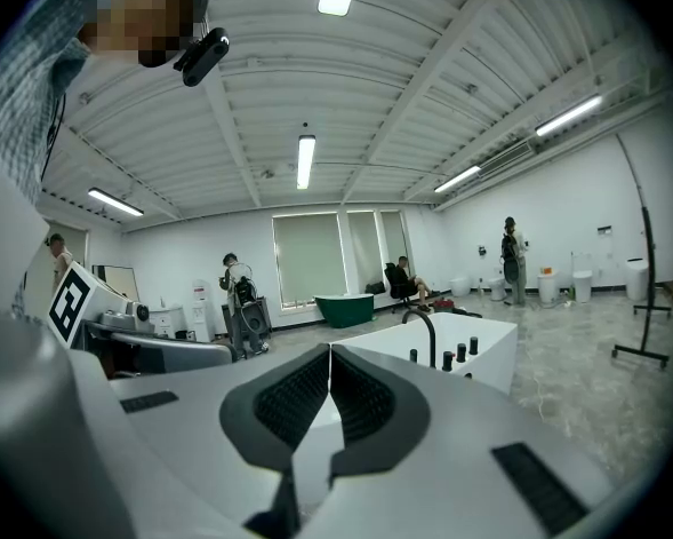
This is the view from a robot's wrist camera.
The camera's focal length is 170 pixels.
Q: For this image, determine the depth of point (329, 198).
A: 3.87 m, roughly.
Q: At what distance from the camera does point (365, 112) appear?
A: The camera is 1.68 m from point (365, 112).
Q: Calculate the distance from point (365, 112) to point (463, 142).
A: I get 2.03 m.
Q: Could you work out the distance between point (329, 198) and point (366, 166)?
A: The distance is about 1.41 m.
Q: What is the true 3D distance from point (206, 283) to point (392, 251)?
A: Just about 4.76 m.
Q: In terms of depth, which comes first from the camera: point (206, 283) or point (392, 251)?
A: Point (206, 283).
